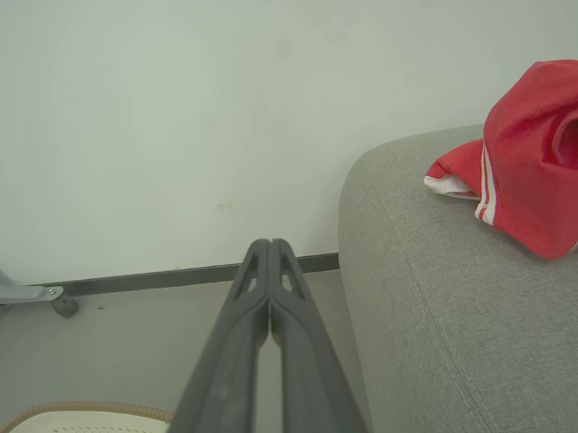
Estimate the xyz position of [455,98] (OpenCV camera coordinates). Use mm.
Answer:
(274, -193, 551)

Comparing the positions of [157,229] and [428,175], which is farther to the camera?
[157,229]

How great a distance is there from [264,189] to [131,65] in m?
0.30

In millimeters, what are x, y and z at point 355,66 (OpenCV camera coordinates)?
(104, -235, 530)

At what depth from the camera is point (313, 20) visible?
0.50 metres

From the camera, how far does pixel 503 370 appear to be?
20.6 centimetres

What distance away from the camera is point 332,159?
0.61 m

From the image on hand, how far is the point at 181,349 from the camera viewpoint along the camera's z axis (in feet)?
2.12

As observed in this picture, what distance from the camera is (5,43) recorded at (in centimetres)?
51.8

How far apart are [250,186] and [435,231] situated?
1.325 feet

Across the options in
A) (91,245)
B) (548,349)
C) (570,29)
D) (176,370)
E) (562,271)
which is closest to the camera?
(548,349)

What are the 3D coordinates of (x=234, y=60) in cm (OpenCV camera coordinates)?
(-8.6, -24.4, 53.0)

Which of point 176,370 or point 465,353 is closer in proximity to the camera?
point 465,353

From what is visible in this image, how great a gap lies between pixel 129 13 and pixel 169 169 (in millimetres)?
253

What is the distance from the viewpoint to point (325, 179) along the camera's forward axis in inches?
25.09

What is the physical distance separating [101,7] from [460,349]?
2.067 feet

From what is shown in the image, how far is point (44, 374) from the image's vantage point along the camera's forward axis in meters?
0.63

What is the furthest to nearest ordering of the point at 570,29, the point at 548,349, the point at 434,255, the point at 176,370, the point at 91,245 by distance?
the point at 91,245 > the point at 176,370 > the point at 570,29 > the point at 434,255 > the point at 548,349

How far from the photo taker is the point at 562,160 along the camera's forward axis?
221 mm

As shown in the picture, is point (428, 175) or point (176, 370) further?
point (176, 370)

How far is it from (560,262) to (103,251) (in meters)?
0.81

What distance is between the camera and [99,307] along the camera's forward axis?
77.7 cm

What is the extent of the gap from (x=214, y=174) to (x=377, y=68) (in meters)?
0.34
